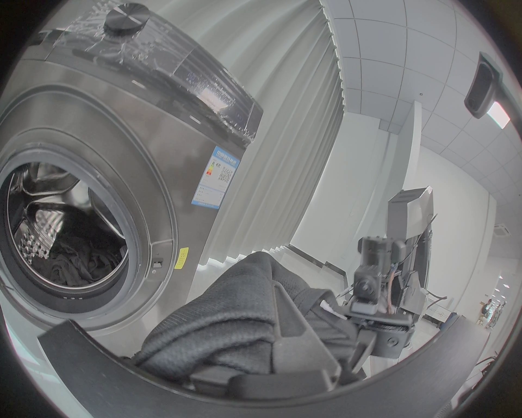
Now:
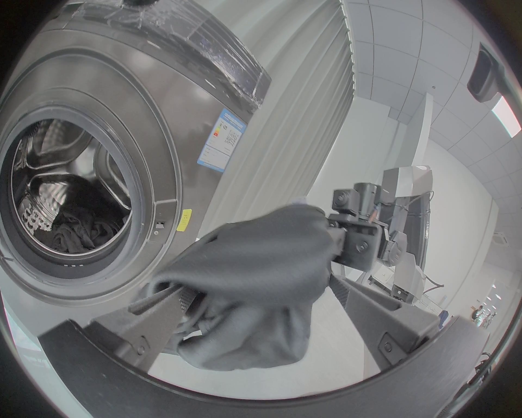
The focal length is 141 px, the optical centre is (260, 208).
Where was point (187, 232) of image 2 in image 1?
[184, 269]
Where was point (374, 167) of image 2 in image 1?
[368, 182]
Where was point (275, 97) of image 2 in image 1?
[268, 121]
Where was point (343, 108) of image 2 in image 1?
[334, 126]
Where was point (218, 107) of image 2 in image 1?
[210, 146]
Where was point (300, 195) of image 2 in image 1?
[296, 216]
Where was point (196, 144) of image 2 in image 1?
[190, 185]
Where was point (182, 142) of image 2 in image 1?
[175, 184]
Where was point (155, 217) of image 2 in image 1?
[152, 257]
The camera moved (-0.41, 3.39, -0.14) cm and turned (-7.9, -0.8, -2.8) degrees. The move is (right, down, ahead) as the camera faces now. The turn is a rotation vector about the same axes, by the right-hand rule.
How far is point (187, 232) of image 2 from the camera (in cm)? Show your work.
In image 1: (184, 269)
Lens distortion: too large to triangulate
Depth ≈ 29.4 cm
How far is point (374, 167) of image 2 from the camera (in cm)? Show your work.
In image 1: (368, 182)
Lens distortion: too large to triangulate
Depth ≈ 191.2 cm
